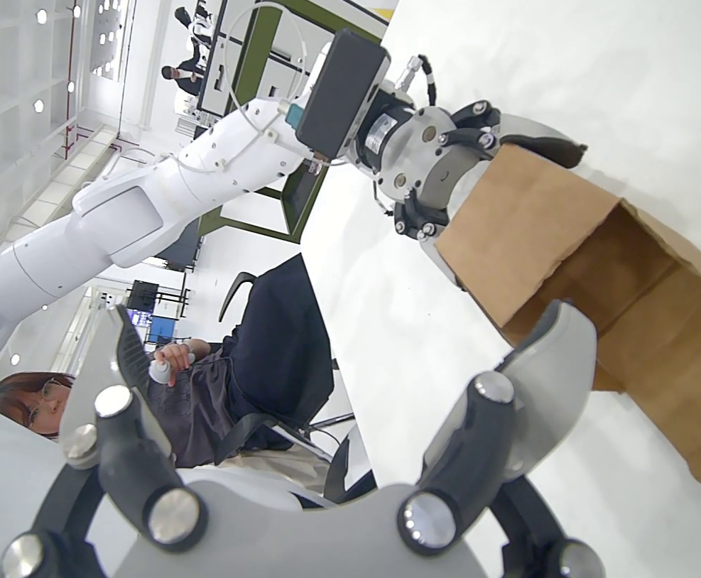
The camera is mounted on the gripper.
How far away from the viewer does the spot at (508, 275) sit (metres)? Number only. 0.192
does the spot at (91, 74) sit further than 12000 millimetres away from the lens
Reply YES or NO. NO
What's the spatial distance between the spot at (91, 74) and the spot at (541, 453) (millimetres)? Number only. 8056
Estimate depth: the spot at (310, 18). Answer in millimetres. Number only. 747
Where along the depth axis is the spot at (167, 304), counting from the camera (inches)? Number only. 202.2
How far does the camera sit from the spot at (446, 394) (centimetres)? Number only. 32.6
